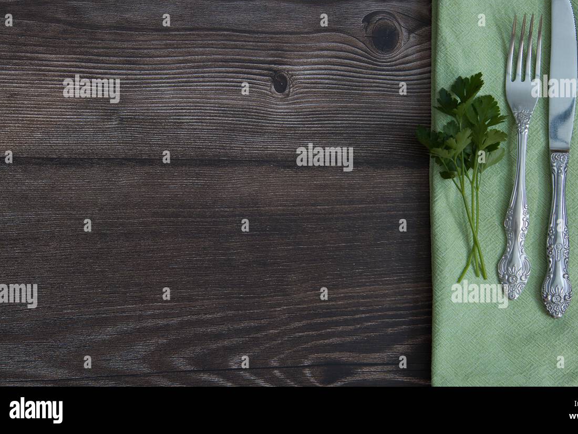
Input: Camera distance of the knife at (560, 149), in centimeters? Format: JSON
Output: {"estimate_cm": 47.0}
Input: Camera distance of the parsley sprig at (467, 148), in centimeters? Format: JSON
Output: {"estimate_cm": 46.3}
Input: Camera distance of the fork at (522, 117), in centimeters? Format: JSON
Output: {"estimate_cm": 47.0}
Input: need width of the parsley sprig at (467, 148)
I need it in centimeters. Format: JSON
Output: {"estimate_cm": 5.1}
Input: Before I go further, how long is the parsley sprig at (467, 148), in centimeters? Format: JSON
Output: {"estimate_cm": 13.7}
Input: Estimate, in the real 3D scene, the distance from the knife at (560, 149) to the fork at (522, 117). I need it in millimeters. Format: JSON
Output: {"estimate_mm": 35}
